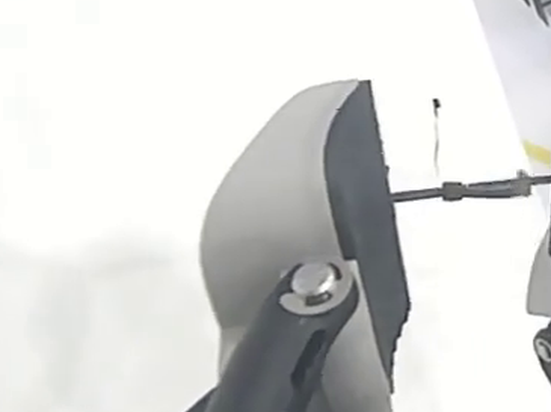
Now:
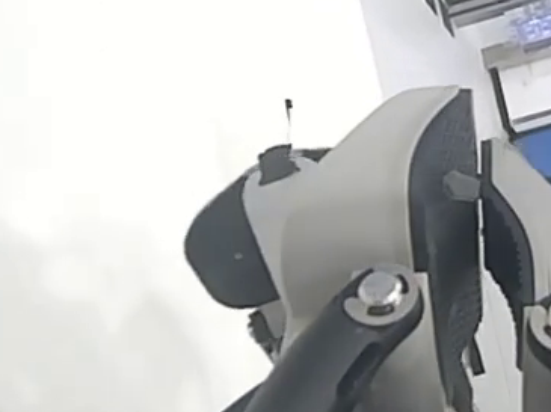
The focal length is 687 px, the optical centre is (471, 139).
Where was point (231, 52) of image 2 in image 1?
[369, 59]
